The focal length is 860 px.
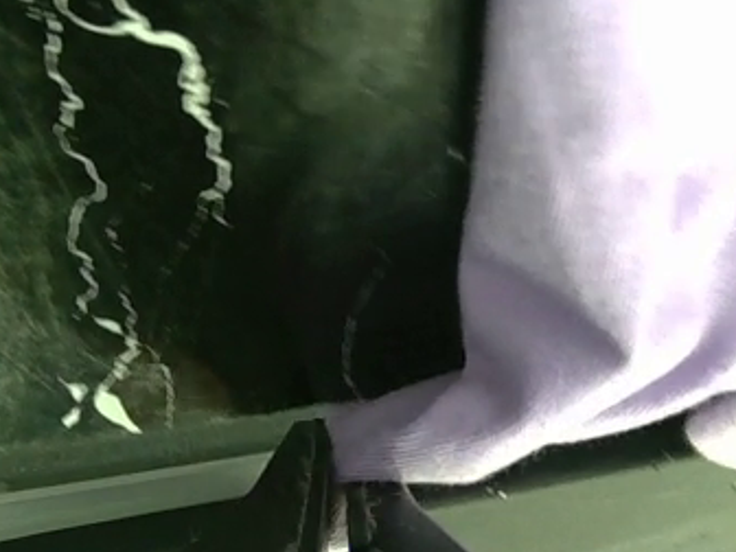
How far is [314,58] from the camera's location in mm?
94

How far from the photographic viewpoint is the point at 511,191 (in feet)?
0.371

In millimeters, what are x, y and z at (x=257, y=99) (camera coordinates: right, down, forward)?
(-12, -19, 95)

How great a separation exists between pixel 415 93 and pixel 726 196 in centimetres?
5.6

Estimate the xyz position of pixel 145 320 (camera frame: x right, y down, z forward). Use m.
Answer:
(-0.030, 0.006, 0.114)

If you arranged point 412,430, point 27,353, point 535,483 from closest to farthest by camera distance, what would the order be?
point 27,353 → point 412,430 → point 535,483

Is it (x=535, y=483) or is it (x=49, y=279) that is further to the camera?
(x=535, y=483)

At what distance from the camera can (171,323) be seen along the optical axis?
0.381 ft

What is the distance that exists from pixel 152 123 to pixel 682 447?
0.521 ft

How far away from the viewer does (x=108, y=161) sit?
95 mm

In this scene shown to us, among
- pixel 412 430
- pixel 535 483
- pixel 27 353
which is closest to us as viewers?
pixel 27 353

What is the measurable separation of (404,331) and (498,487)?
0.224 ft

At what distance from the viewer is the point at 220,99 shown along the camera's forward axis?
94 mm

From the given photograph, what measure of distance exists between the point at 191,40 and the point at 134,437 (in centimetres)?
6.9

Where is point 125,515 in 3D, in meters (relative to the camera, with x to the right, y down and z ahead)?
(-0.043, 0.043, 0.148)

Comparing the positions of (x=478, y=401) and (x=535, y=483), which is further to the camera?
(x=535, y=483)

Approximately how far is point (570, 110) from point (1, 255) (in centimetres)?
7.0

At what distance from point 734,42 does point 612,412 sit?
69 mm

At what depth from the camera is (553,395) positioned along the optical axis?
139mm

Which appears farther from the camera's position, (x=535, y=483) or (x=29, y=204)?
(x=535, y=483)

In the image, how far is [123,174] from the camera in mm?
96

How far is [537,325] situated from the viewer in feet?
0.429

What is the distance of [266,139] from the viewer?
0.327ft
